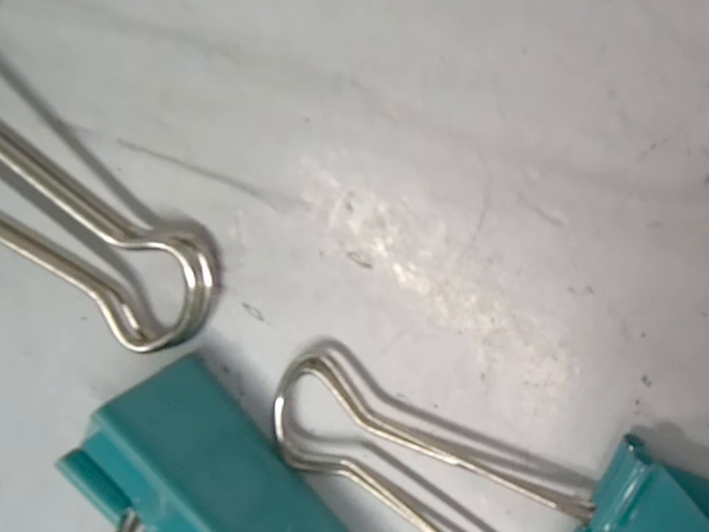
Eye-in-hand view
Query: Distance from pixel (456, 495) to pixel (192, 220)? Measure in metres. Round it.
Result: 0.06 meters.
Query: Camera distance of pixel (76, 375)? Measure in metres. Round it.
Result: 0.15 meters.
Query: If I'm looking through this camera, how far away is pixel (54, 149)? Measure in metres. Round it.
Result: 0.14 meters.
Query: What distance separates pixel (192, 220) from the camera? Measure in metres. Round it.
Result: 0.13 meters.
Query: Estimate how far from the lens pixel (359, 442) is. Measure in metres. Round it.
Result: 0.13 meters.
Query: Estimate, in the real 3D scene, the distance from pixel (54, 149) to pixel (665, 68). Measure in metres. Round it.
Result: 0.09 meters.
